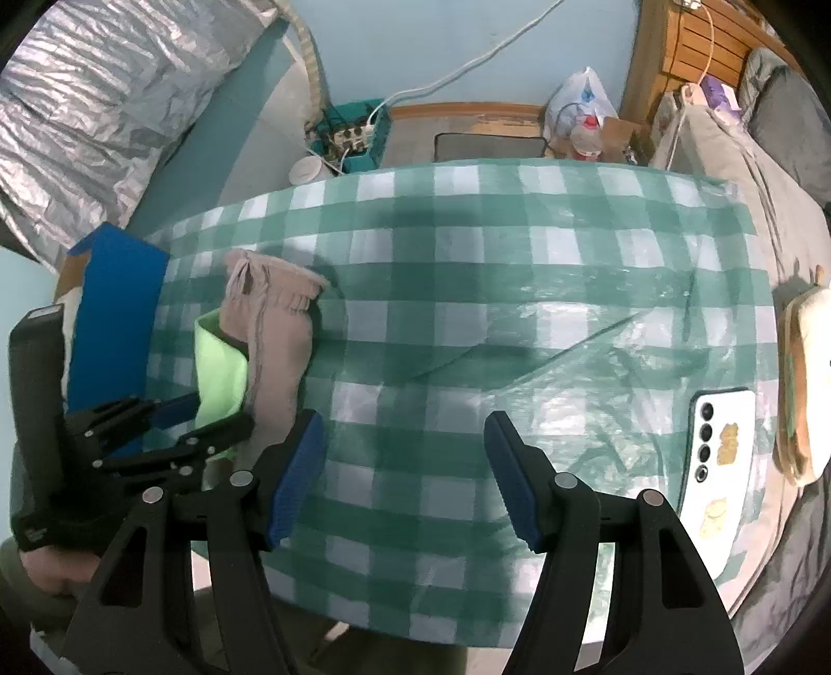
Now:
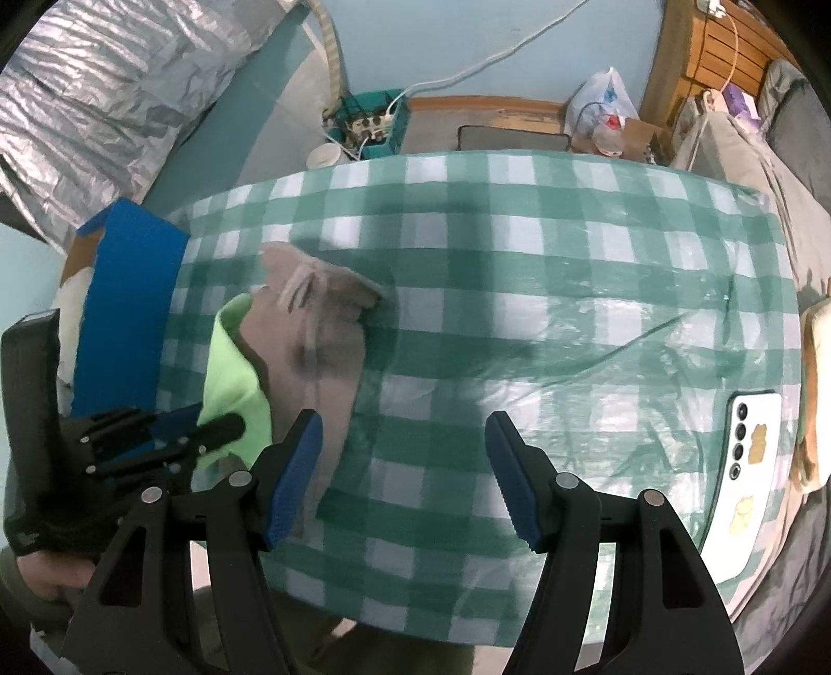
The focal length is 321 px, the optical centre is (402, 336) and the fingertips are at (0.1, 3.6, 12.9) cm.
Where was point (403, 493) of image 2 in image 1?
[360, 493]
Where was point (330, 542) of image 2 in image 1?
[299, 541]
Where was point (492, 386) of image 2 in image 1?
[432, 392]
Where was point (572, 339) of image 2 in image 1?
[512, 344]
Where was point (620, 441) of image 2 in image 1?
[567, 445]
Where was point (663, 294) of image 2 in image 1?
[613, 294]
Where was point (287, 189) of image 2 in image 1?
[254, 210]
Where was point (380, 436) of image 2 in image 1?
[343, 439]
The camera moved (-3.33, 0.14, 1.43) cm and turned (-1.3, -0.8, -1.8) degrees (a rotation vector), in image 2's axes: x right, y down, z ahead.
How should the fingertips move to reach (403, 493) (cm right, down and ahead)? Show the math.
Match in image 1: (360, 493)
Lens distortion: too large to triangulate
Depth: about 19.2 cm
Right of the camera: about 0.1 cm
Down from the camera: about 10.3 cm
Offset = (right, down, depth) - fingertips = (0.1, 10.3, 19.2) - (0.1, 3.6, 12.9) = (0.0, 6.7, 6.3) cm
Between the fingers? no
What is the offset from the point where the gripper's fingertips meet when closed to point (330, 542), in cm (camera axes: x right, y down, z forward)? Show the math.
Match in image 1: (299, 541)
Lens distortion: too large to triangulate
Depth: about 19.8 cm
Right of the camera: about -5.3 cm
Down from the camera: about 15.4 cm
Offset = (right, down, depth) - fingertips = (-5.3, 15.4, 19.8) - (0.1, 3.6, 12.9) = (-5.4, 11.8, 6.9) cm
Between the fingers? no
